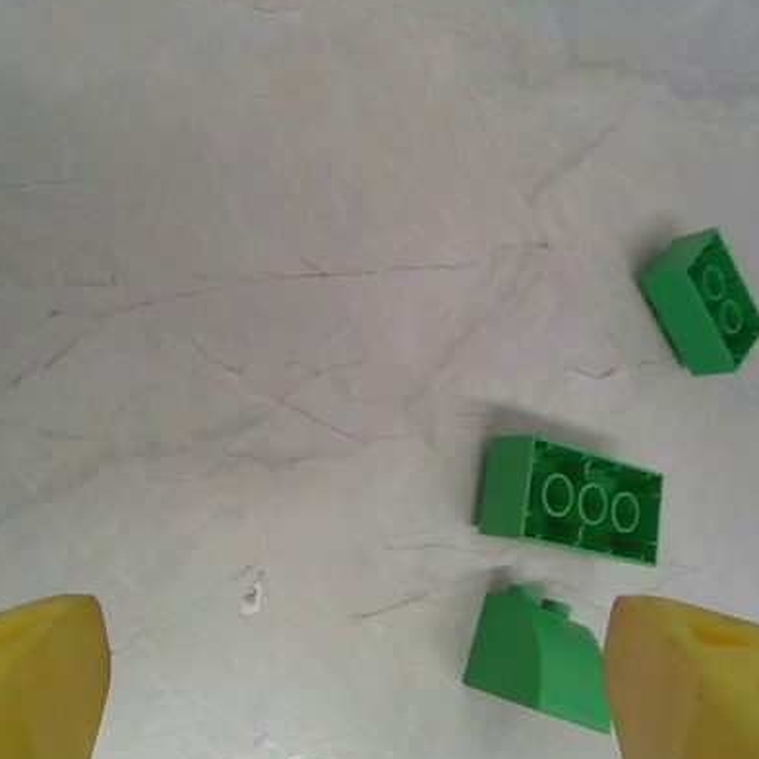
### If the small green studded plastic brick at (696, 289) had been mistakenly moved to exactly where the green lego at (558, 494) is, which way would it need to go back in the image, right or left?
right

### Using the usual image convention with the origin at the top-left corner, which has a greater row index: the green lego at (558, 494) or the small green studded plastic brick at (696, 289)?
the green lego

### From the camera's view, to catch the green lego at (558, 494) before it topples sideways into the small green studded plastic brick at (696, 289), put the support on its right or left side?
right

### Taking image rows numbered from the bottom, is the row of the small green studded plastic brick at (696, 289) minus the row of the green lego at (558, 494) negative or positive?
positive

